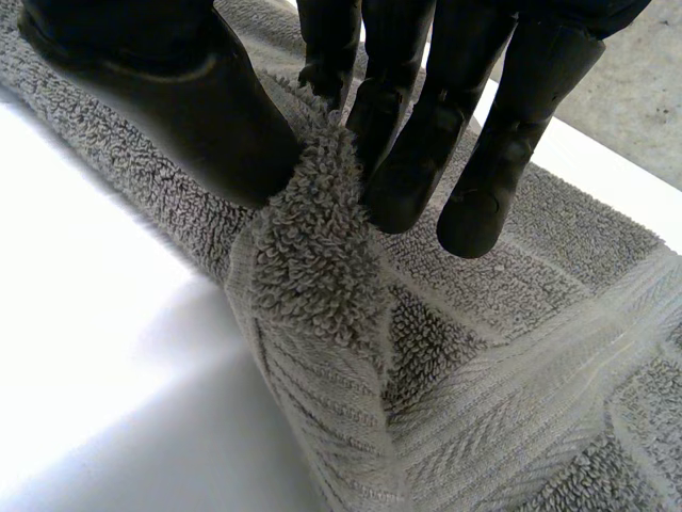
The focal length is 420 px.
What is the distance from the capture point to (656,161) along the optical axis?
61.6cm

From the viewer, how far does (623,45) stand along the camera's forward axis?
604 mm

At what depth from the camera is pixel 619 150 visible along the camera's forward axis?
641 millimetres

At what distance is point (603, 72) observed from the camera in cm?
62.8

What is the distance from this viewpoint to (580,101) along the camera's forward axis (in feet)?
2.159

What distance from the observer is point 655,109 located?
60.0 centimetres

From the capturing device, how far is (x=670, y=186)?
23.90 inches
